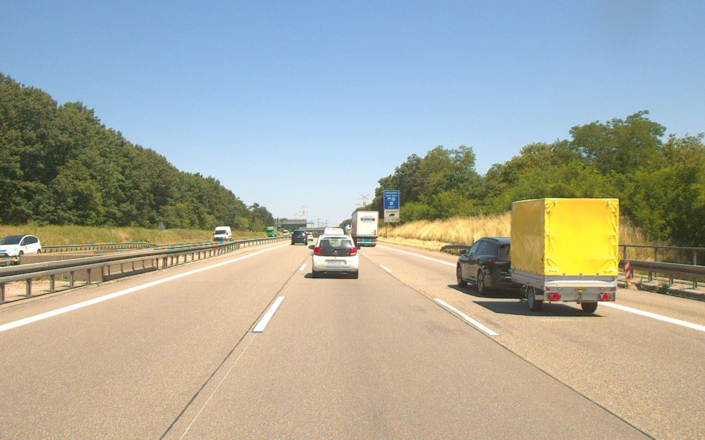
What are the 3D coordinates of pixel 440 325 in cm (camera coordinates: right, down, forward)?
(150, 173, 1182)

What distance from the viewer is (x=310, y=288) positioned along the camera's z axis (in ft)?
62.5

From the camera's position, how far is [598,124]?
6565cm

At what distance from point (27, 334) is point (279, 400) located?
5727 millimetres

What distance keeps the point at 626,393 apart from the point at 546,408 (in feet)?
4.12

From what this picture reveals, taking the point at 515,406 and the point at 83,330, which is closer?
the point at 515,406

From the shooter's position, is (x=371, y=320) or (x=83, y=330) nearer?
(x=83, y=330)

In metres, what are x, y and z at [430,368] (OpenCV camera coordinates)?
(0.90, 1.63, 7.96)

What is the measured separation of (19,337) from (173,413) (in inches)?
204

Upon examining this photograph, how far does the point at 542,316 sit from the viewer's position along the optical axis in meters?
13.4

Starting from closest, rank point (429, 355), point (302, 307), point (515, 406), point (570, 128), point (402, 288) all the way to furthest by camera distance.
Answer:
point (515, 406), point (429, 355), point (302, 307), point (402, 288), point (570, 128)

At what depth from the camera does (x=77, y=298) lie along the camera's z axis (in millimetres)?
15652

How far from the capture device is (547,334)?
36.1ft

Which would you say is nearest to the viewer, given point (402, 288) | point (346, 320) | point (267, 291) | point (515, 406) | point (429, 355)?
point (515, 406)

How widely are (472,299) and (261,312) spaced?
5700 millimetres

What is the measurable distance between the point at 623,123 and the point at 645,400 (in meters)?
64.3

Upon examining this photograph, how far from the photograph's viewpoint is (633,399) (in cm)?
663

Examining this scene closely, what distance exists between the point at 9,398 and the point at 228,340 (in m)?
3.83

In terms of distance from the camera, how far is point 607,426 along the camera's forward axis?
573cm

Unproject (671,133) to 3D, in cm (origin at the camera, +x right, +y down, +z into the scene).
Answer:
(2706, -701, 5902)

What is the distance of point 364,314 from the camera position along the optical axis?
522 inches

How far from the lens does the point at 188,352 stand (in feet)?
28.8

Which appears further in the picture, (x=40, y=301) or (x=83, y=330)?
(x=40, y=301)
